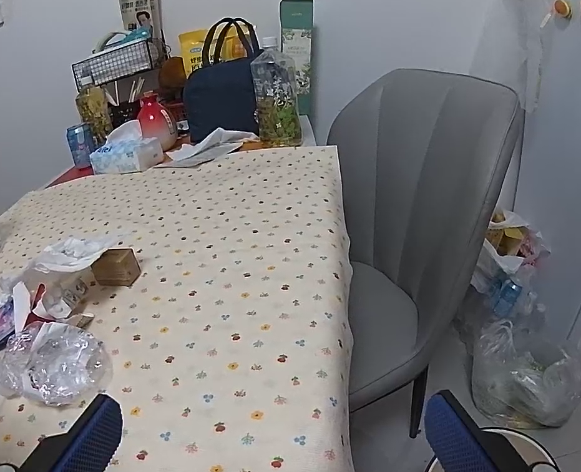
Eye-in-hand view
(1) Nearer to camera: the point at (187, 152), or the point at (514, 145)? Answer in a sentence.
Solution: Between the point at (187, 152) and the point at (514, 145), the one closer to the camera is the point at (514, 145).
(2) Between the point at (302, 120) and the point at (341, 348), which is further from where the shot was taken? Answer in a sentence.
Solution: From the camera's viewpoint, the farther of the point at (341, 348) and the point at (302, 120) is the point at (302, 120).
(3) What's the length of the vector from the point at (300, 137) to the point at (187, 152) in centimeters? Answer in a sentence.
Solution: distance from the point at (300, 137) to the point at (187, 152) is roughly 24.6 cm
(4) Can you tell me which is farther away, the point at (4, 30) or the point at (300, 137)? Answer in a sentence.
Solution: From the camera's viewpoint, the farther of the point at (4, 30) and the point at (300, 137) is the point at (4, 30).
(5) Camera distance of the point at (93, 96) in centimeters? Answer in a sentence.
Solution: The camera depth at the point at (93, 96) is 88.0 cm.
